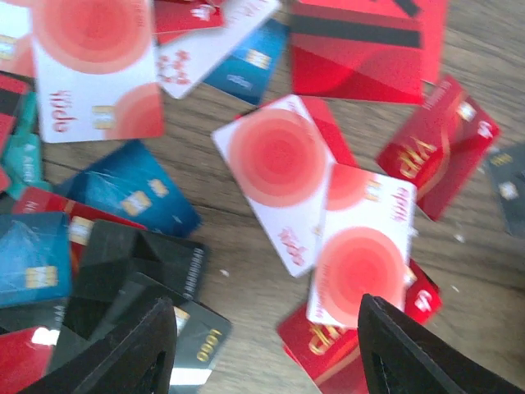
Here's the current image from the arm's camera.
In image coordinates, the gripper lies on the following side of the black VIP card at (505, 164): left.
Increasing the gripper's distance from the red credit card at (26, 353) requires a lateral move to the right.
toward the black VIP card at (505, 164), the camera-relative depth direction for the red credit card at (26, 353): farther
